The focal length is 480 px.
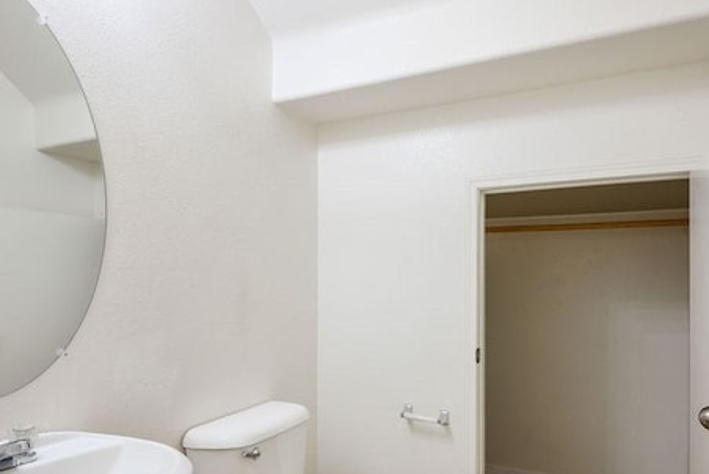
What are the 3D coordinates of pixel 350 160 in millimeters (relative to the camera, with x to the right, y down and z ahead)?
(-23, -359, 2354)

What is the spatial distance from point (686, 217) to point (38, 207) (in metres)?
3.16

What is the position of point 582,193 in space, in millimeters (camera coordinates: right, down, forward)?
(1185, -217, 2582)

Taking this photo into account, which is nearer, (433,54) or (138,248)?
(138,248)

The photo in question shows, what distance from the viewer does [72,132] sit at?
4.18 feet

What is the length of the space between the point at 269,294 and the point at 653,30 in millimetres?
1630

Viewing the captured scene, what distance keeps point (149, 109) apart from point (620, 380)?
118 inches

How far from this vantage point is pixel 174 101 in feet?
5.26

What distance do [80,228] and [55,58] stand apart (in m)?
0.43

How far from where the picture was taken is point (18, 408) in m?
1.09

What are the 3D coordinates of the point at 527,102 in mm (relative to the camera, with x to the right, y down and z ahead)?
(707, -543, 2054)

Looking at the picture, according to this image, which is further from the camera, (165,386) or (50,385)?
(165,386)

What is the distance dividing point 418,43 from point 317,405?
66.0 inches

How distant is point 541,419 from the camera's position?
315 cm

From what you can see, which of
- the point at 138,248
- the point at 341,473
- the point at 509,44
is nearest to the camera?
the point at 138,248

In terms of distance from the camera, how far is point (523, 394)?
322 centimetres

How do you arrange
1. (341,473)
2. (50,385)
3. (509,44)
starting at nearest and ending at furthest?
1. (50,385)
2. (509,44)
3. (341,473)

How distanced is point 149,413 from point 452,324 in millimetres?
1253

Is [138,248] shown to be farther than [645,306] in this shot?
No

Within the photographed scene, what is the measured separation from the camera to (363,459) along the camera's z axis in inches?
87.1

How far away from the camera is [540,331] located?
3.20 m

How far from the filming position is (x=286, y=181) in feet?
7.09

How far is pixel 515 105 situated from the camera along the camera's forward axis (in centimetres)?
207
